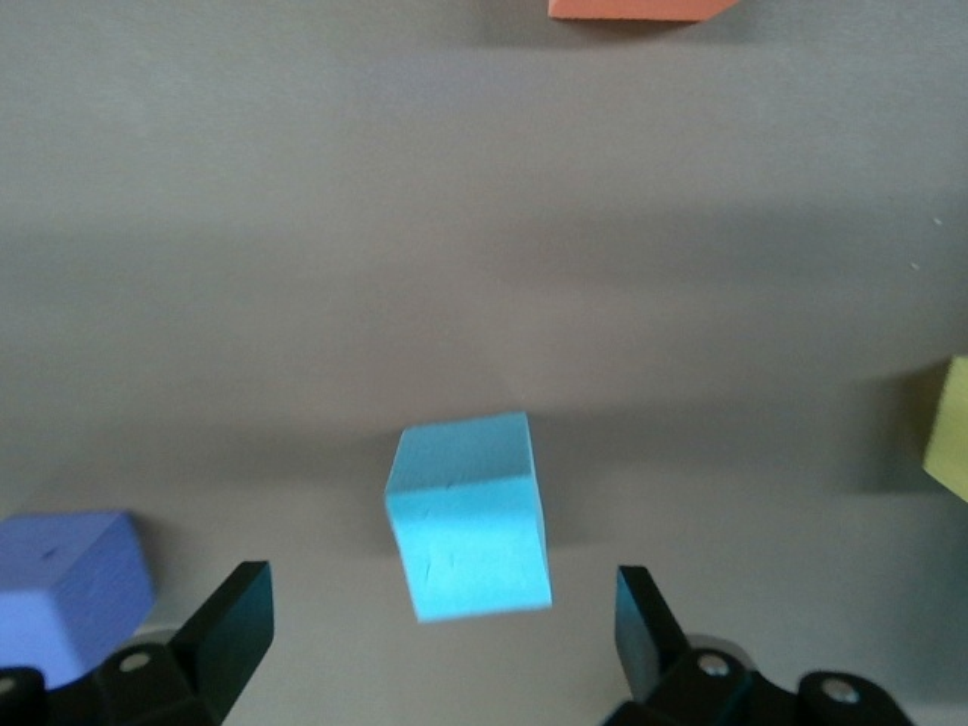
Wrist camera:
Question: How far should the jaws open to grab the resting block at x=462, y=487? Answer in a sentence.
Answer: A grasp on the resting block at x=462, y=487 requires a jaw opening of about 5.7 centimetres.

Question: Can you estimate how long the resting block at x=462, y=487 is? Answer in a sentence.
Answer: The true length of the resting block at x=462, y=487, not its pixel size, is 8.3 centimetres.

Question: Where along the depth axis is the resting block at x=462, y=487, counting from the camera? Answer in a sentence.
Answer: The camera's distance to the resting block at x=462, y=487 comes out to 22.2 centimetres.

